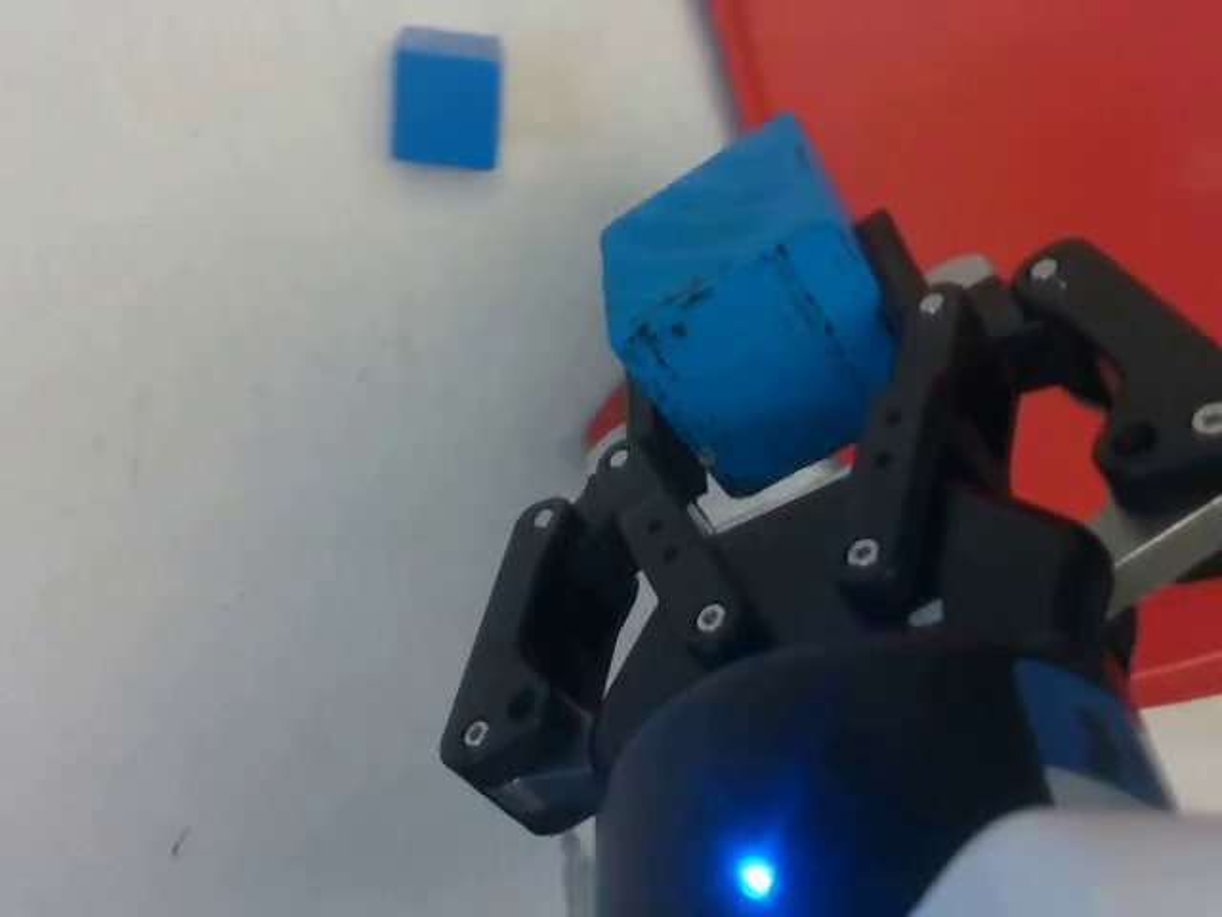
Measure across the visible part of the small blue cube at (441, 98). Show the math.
Actual span ≈ 2.8 cm
Opposite edges: (392, 97), (501, 101)
Span in pixels = √((501 - 392)² + (101 - 97)²) = 109 px
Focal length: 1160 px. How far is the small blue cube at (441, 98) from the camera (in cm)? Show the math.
Depth = focal length · actual span / span in pixels = 1160 · 2.8 / 109 = 29.8 cm
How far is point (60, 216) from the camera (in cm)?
33.8
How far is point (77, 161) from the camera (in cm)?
33.1
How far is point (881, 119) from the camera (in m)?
0.340
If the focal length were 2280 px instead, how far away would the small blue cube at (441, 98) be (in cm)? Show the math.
Depth = focal length · actual span / span in pixels = 2280 · 2.8 / 109 = 58.6 cm
